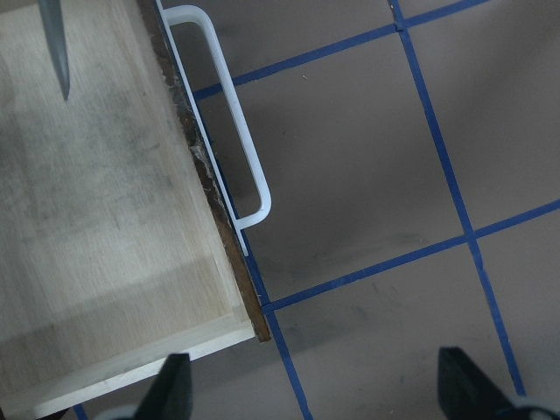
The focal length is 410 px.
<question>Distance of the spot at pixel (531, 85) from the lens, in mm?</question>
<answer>About 440 millimeters.</answer>
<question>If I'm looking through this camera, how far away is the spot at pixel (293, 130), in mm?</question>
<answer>Approximately 436 millimeters.</answer>
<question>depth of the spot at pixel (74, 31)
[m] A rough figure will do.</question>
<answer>Roughly 0.31 meters from the viewpoint.</answer>
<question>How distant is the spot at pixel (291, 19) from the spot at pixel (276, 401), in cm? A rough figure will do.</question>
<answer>Somewhere around 42 centimeters.</answer>
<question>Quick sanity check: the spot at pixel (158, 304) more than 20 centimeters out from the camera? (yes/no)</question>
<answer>Yes.</answer>
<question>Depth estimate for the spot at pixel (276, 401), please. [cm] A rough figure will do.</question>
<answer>About 45 centimeters.</answer>
